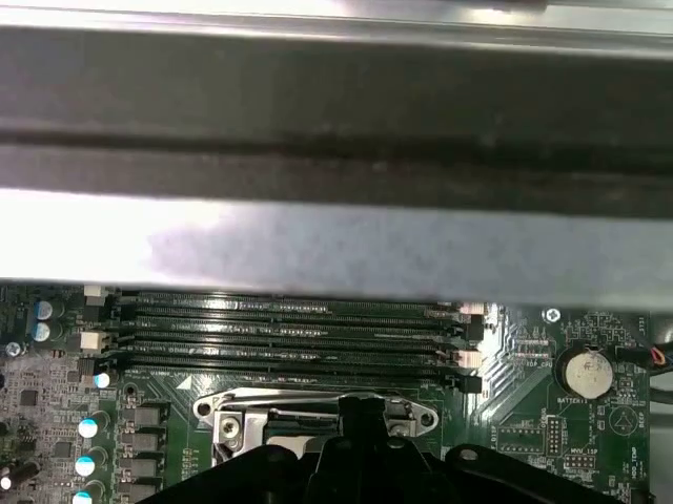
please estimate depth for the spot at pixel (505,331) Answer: The camera is 17.8 cm from the spot at pixel (505,331).
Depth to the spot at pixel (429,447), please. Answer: That's 17.4 cm.
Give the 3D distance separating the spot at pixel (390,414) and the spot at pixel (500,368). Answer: Approximately 5.1 cm.
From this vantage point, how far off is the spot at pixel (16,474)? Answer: The depth is 16.5 cm.
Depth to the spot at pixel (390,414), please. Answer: 17.0 cm or so.
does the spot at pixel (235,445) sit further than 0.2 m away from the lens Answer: no
